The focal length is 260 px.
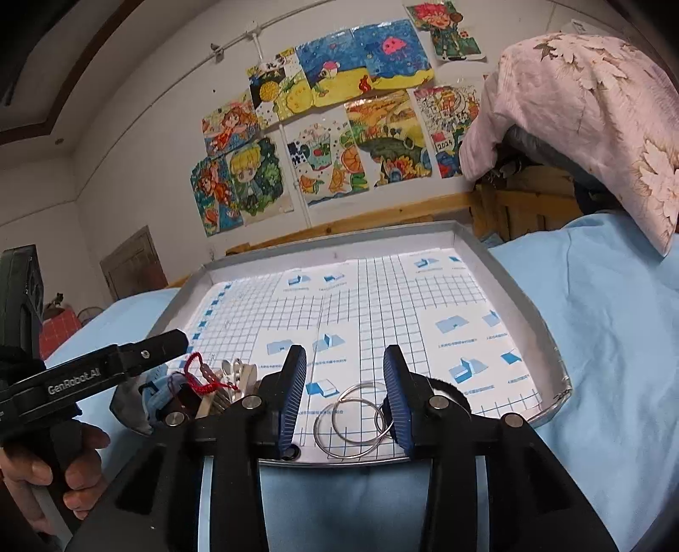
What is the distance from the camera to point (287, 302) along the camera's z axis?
270 mm

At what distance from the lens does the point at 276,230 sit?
1089mm

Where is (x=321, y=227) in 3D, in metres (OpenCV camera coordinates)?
(-0.079, -0.237, 1.023)

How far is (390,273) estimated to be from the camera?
279 millimetres

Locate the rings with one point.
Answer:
(352, 418)

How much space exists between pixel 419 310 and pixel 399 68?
1.015m

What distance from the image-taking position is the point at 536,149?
0.340 m

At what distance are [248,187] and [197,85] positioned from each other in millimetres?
686

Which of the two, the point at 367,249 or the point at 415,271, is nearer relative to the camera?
the point at 415,271

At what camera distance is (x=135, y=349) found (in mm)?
116

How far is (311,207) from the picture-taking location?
1021 mm

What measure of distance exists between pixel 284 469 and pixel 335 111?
1074mm

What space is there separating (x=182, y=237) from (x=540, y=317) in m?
1.492

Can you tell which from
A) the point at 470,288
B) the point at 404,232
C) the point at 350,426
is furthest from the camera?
the point at 404,232

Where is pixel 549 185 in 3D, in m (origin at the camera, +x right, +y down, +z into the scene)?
(0.477, -0.233, 0.423)

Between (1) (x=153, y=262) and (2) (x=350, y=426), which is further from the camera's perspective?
(1) (x=153, y=262)

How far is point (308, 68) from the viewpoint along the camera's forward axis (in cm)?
78.8

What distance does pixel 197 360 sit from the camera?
21.9 cm
